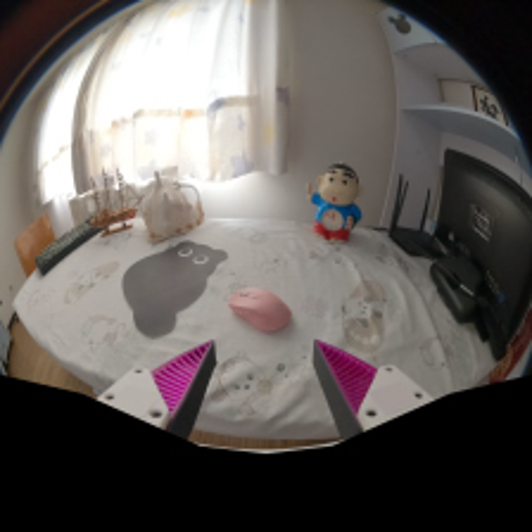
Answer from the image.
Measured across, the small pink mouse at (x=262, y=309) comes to 6.2 centimetres.
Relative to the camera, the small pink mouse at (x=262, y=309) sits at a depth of 32.3 centimetres.
